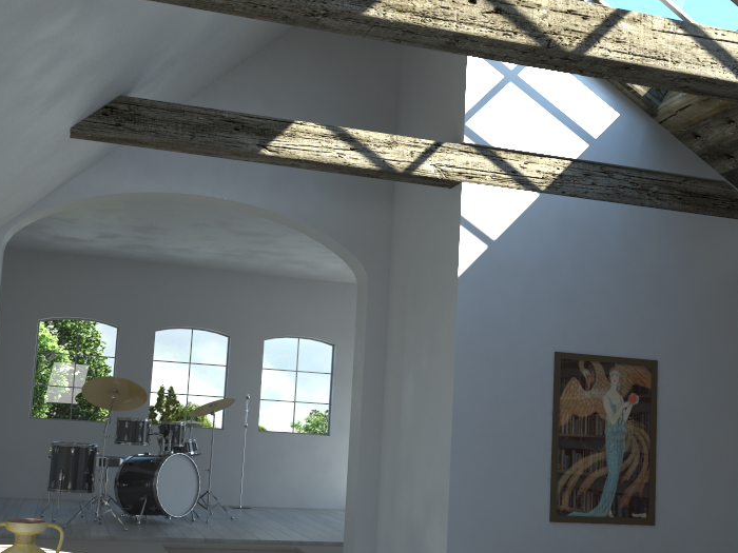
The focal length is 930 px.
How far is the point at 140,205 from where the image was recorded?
8497 mm

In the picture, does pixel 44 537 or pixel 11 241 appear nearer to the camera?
pixel 44 537

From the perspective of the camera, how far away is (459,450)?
18.4ft

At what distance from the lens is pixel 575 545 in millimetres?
5751

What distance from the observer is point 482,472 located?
18.5 ft

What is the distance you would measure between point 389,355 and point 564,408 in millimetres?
1451

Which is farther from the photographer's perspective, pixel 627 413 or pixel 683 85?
pixel 627 413

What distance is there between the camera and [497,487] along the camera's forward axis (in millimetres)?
5642

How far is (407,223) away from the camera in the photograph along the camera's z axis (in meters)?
6.73

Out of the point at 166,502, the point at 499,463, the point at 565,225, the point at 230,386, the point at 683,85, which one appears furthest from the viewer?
the point at 230,386

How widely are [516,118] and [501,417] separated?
6.21 ft

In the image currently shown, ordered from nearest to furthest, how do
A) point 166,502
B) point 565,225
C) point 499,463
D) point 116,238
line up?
point 499,463 → point 565,225 → point 166,502 → point 116,238

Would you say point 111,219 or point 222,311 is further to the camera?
point 222,311

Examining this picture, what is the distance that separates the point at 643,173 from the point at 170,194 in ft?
10.6

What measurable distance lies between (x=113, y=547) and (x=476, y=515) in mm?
3325

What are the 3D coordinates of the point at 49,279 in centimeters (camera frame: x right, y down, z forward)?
(-386, 4, 1113)

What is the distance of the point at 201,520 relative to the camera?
9.44 m

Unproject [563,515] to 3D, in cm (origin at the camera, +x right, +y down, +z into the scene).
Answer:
(119, 147, 575)

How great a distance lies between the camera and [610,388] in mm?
5974

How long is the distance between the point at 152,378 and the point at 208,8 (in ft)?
27.6

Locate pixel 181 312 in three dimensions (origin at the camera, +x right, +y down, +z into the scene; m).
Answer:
(-2.34, 0.45, 11.58)

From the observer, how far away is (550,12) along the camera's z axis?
3891 mm

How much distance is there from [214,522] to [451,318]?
4664mm
